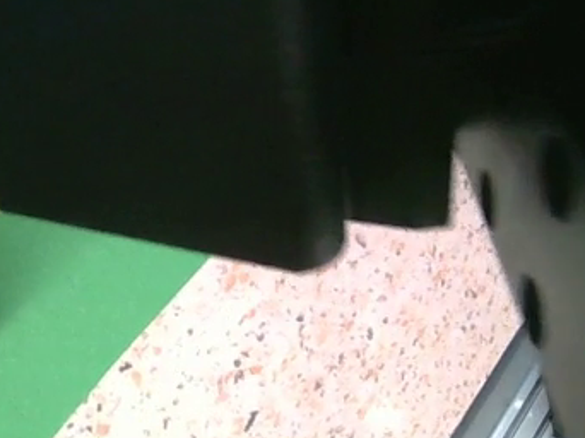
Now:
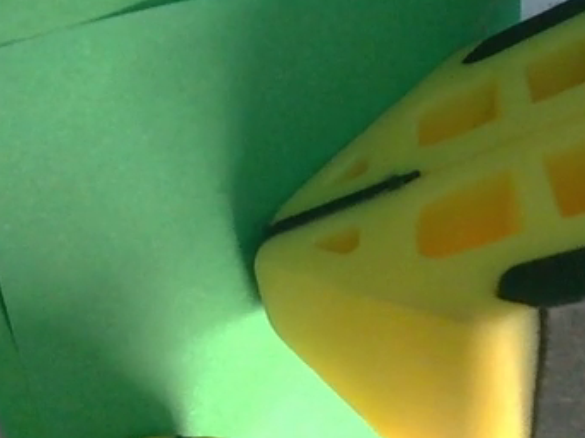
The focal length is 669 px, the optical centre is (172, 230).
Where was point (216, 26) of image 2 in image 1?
out of view
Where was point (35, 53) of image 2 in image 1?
out of view
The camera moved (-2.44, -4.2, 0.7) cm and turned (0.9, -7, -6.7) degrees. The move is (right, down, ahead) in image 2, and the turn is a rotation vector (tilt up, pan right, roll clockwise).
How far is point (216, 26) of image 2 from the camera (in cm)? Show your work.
Match in image 1: out of view, so can't triangulate
Estimated depth: about 7.8 cm
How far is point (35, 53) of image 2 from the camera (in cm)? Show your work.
Match in image 1: out of view, so can't triangulate
Estimated depth: about 6.8 cm
